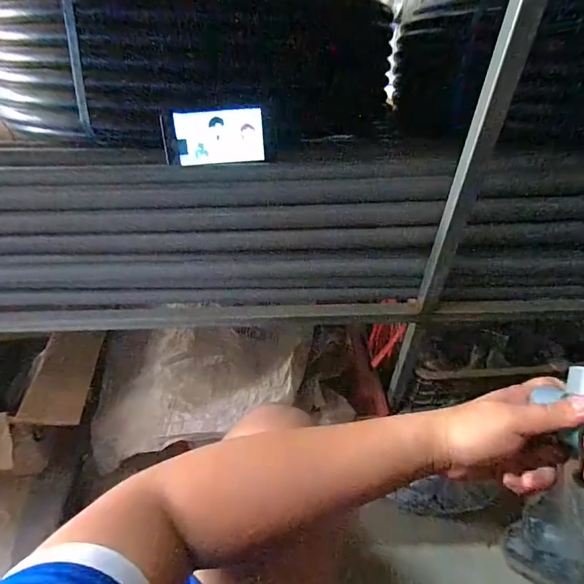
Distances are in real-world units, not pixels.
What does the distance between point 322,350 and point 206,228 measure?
38.0 cm

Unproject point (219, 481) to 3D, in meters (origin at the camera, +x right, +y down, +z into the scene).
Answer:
(-0.058, 0.152, 0.319)

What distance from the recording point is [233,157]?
61.3 centimetres

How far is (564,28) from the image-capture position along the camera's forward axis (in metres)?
0.810

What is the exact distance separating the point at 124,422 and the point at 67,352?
198 mm

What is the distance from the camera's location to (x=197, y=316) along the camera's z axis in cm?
85.0

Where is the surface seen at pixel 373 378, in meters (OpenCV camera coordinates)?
(0.186, 0.197, 0.900)

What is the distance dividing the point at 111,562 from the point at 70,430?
69.7cm

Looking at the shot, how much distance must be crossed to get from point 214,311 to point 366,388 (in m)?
0.378

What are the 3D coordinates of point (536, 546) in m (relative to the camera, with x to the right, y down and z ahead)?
(0.439, 0.458, 0.711)

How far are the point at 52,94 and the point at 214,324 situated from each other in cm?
56.8

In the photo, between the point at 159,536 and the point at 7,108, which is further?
the point at 7,108

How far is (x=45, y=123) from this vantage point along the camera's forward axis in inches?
30.82

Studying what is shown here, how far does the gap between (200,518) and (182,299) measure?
0.573 m

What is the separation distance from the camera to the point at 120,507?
0.980ft

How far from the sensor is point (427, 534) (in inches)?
33.43

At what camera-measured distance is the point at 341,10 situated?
81.6 centimetres

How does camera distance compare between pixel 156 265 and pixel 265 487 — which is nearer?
pixel 265 487

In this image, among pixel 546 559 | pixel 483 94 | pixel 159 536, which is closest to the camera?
pixel 159 536

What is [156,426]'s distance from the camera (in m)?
0.770

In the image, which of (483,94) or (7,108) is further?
(7,108)

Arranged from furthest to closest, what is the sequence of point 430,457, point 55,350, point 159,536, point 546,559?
1. point 55,350
2. point 546,559
3. point 430,457
4. point 159,536

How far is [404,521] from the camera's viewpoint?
87.6 centimetres
